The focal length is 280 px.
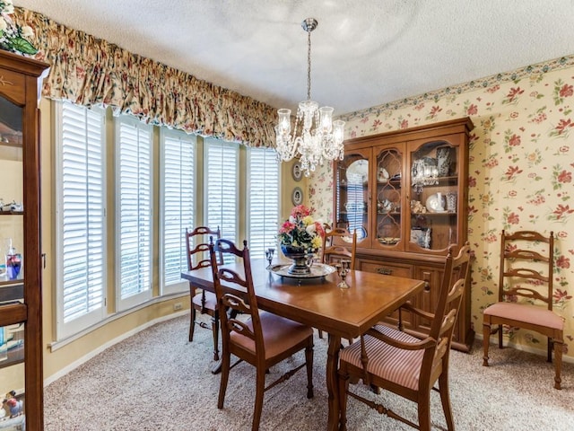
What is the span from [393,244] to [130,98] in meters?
2.92

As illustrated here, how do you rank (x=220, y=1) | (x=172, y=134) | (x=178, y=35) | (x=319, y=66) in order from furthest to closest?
(x=172, y=134), (x=319, y=66), (x=178, y=35), (x=220, y=1)

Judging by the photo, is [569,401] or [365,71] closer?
[569,401]

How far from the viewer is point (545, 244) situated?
2.48 m

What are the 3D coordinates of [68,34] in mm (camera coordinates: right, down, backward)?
(-1653, -1368, -2086)

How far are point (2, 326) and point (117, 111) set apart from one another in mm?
1820

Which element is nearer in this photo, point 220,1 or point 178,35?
point 220,1

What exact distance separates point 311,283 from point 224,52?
2.07 metres

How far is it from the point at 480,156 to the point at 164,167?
3.30 metres

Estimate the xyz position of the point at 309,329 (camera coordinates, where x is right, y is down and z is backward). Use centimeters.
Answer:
(16, 78, -188)

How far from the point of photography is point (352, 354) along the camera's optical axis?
1.54 m

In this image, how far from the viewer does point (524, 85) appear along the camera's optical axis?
2.57m

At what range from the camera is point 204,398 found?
1900mm

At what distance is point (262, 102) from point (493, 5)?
2.40m

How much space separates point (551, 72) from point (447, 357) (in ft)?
8.78

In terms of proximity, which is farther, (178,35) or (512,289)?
(512,289)

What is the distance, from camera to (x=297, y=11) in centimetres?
186

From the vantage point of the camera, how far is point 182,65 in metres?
2.66

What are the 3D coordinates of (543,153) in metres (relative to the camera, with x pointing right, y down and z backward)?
(2.31, -0.56, -2.48)

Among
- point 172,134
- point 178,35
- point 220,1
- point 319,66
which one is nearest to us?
point 220,1

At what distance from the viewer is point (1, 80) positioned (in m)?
1.14

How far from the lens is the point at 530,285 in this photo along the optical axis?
100 inches

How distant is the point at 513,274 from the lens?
100 inches
